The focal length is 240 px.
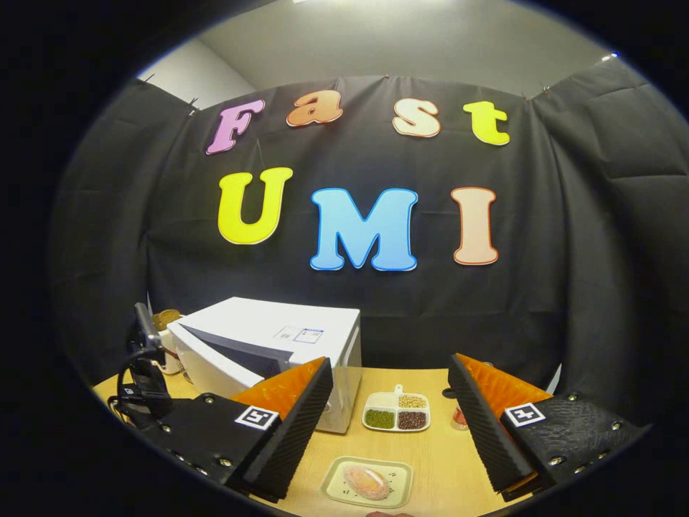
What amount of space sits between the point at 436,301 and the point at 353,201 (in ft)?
1.50

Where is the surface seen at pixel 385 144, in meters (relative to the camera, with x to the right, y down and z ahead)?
(0.124, -0.448, 0.695)

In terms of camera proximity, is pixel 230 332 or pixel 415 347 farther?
pixel 415 347

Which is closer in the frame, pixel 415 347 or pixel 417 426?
pixel 417 426

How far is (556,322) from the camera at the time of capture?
0.49 metres

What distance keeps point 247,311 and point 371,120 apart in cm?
80.8

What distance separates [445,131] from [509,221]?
448mm

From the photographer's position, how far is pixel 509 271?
635mm

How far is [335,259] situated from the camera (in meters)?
0.73

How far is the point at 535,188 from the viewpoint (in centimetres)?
57.1

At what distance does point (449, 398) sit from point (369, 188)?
0.74 metres

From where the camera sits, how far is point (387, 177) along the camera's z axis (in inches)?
27.44

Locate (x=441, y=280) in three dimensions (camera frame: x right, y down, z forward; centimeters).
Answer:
(30.8, 8.0, 67.8)

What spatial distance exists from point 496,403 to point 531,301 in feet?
2.56

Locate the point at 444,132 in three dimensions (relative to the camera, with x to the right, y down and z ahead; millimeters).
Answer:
(339, -534, 663)

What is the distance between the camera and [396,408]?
428 millimetres

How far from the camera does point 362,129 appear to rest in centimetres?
70.4

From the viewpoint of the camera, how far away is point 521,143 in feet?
1.92

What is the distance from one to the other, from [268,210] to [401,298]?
22.02 inches

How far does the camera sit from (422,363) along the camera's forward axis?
27.13 inches

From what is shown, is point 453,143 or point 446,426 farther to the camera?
point 453,143
